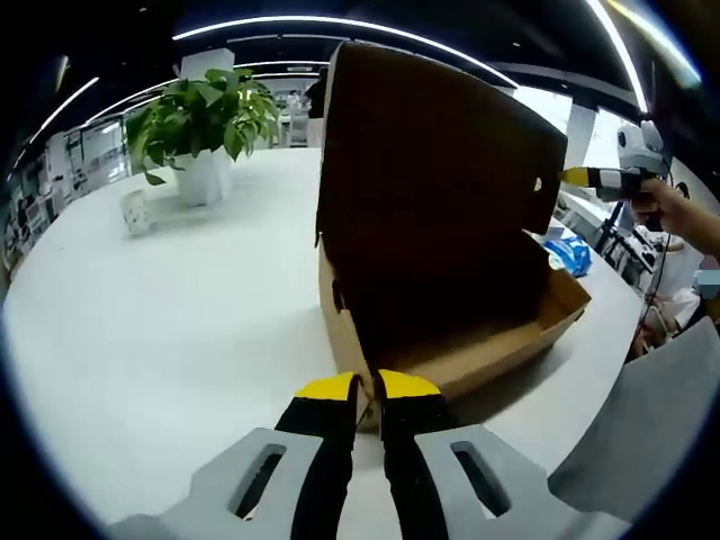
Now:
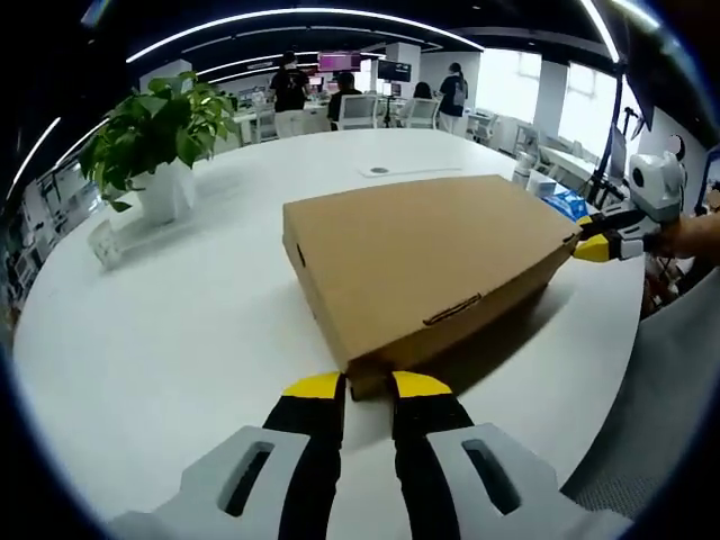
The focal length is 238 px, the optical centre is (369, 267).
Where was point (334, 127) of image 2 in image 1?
hidden
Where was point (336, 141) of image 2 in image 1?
hidden
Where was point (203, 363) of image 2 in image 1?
[224, 337]
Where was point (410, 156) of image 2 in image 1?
hidden
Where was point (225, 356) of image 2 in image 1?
[247, 334]
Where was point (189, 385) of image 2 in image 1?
[207, 354]
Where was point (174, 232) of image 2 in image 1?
[205, 216]
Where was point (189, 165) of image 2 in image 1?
[233, 158]
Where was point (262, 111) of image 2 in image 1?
[296, 116]
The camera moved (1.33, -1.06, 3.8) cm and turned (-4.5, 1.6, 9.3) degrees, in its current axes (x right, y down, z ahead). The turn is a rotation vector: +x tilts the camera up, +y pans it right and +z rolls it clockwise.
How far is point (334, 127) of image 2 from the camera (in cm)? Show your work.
Match in image 1: hidden, so can't triangulate
Estimated depth ~ 244.3 cm
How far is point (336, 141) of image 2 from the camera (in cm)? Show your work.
Match in image 1: hidden, so can't triangulate
Estimated depth ~ 76.5 cm
